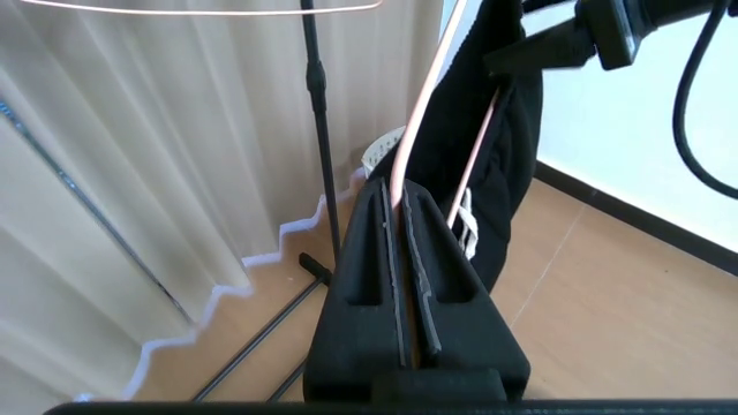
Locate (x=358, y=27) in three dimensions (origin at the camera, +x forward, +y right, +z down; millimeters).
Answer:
(1054, -25, -510)

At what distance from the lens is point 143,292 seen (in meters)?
0.968

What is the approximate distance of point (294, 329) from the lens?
1206mm

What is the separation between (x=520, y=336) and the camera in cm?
117.9

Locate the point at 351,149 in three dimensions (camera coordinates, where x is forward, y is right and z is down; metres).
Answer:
(1.384, -0.058, -0.214)

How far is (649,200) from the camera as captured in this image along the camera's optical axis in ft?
4.478

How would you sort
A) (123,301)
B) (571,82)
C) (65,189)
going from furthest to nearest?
(571,82) > (123,301) > (65,189)

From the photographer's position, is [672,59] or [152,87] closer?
[152,87]

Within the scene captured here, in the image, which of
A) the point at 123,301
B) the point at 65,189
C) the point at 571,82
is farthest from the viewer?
the point at 571,82

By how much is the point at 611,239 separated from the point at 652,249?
0.137 metres

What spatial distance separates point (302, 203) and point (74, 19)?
0.822 meters

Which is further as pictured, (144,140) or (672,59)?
(672,59)

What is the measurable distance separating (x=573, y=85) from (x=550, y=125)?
182mm

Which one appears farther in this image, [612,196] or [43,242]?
[612,196]

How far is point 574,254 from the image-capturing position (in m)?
1.376

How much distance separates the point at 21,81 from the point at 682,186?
1762 mm

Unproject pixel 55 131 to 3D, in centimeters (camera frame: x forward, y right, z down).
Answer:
(64.6, -54.5, -13.2)

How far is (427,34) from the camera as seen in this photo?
4.289 ft

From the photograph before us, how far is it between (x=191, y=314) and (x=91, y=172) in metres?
0.590

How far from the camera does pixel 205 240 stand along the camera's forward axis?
1035 millimetres

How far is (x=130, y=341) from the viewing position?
3.380ft

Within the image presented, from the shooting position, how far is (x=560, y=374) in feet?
3.601

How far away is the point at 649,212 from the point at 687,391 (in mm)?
620
